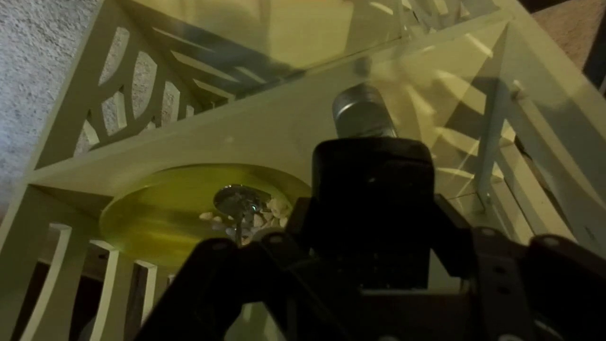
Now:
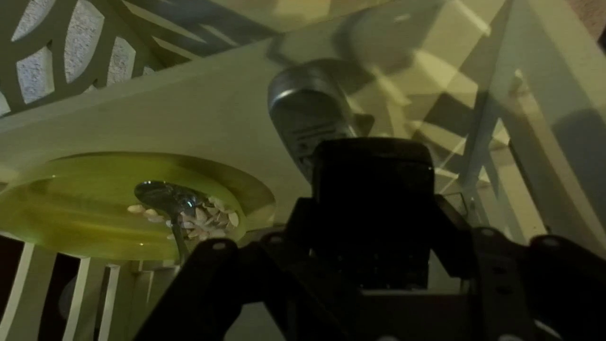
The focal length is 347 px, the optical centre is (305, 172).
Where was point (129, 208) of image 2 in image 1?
[200, 216]
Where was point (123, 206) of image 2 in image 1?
[197, 214]
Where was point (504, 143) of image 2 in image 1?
[511, 140]
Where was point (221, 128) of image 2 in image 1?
[288, 139]
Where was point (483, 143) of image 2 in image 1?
[494, 143]
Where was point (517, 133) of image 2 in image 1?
[522, 131]
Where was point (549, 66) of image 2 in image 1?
[537, 74]
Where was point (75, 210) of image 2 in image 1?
[156, 220]
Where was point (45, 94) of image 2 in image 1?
[121, 128]
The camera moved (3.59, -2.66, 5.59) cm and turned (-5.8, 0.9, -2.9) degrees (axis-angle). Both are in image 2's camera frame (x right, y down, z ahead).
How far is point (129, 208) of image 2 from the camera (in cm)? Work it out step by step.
Same point in image 1: (200, 216)
Lens distortion: small
Without the rotation = (200, 216) rotated by (5.8, -0.9, 2.9) degrees = (194, 175)
Parallax in x = 194 - 129 = 65 px
Pixels from centre = 194 - 305 = -111 px
Depth = (focal length * move right - pixels from centre * move ahead) / parallax = (347 * 3.59 - (-111) * 5.59) / 65 = (1245.73 - (-620.49)) / 65 = 1866.22 / 65 = 28.7 cm
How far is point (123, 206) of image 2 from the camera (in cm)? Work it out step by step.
Same point in image 1: (197, 214)
Lens distortion: small
Without the rotation = (197, 214) rotated by (5.8, -0.9, 2.9) degrees = (191, 173)
Parallax in x = 191 - 123 = 68 px
Pixels from centre = 191 - 305 = -114 px
Depth = (focal length * move right - pixels from centre * move ahead) / parallax = (347 * 3.59 - (-114) * 5.59) / 68 = (1245.73 - (-637.26)) / 68 = 1882.99 / 68 = 27.7 cm
